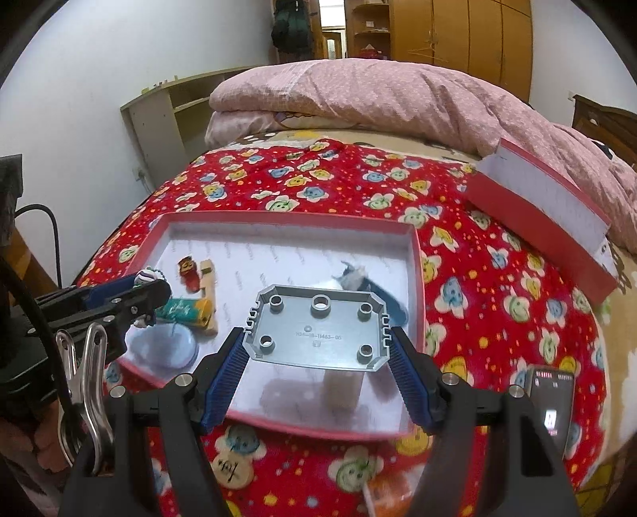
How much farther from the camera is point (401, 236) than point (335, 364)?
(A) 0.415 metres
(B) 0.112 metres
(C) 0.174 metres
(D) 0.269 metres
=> B
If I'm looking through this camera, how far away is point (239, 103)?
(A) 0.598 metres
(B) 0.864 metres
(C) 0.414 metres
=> A
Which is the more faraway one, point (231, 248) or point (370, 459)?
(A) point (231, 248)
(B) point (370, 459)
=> A
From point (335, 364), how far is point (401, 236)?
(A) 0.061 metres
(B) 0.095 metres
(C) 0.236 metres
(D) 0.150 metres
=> D
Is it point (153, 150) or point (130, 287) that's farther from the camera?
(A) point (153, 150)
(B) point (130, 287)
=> A
